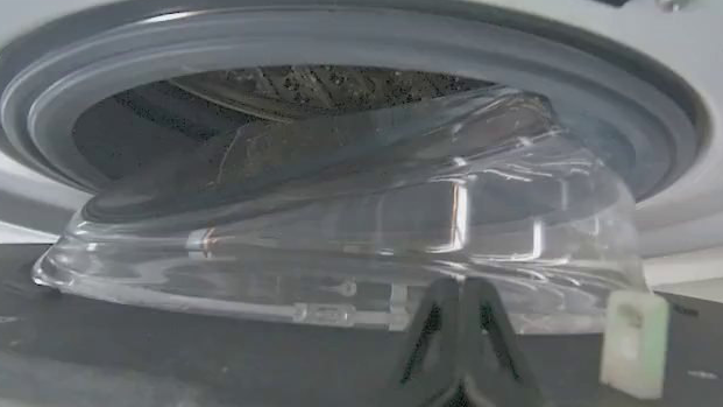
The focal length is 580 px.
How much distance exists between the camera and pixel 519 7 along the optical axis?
142mm

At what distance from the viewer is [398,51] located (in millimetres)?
156

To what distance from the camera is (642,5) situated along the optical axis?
5.21 inches

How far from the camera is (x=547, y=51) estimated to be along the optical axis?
0.509 ft

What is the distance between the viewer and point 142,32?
6.41 inches

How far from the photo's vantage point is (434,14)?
149 millimetres

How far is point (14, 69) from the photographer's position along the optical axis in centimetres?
19.5

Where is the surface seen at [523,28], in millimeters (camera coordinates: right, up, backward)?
(43, 46, -151)

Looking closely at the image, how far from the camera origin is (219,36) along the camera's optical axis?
0.523 ft

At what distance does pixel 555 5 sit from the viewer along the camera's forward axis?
13.9cm

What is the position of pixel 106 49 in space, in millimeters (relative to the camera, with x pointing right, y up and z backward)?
(-69, 42, -172)
